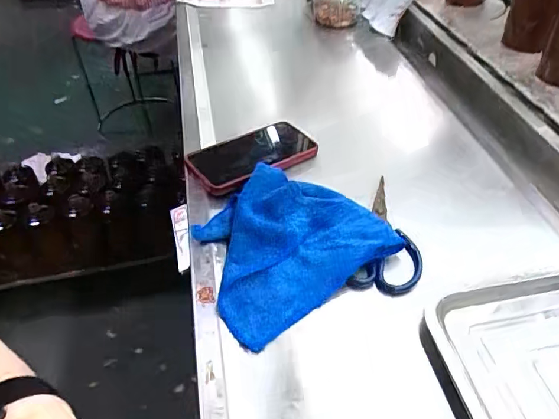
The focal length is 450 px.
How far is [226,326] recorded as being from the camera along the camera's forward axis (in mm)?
416

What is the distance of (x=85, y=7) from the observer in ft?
4.301

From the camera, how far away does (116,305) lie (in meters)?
1.213

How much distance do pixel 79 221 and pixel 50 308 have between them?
23.9cm

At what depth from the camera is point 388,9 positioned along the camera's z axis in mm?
959

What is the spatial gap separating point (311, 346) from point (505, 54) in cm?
71.0

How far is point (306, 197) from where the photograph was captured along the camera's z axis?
522 millimetres

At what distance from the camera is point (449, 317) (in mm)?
422

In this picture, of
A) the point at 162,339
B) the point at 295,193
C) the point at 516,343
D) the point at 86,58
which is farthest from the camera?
the point at 86,58

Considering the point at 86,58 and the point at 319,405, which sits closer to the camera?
the point at 319,405

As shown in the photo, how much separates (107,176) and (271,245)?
91.5 centimetres

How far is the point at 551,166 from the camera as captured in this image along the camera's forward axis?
62.6 centimetres

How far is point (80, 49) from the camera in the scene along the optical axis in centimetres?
185.4

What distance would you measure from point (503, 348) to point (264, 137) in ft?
1.235

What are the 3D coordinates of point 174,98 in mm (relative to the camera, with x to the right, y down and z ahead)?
(-426, -448, 1835)

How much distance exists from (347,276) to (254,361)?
12.4 centimetres

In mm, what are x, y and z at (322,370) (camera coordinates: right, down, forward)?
(38, 140, 396)

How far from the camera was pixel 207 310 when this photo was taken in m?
0.430

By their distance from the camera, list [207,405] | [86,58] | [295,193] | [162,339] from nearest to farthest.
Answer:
[207,405] → [295,193] → [162,339] → [86,58]

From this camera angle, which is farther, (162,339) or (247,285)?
(162,339)

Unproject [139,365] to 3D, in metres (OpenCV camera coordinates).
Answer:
(-0.359, 0.399, 1.163)

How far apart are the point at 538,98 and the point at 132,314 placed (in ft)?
3.413

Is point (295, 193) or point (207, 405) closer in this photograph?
point (207, 405)
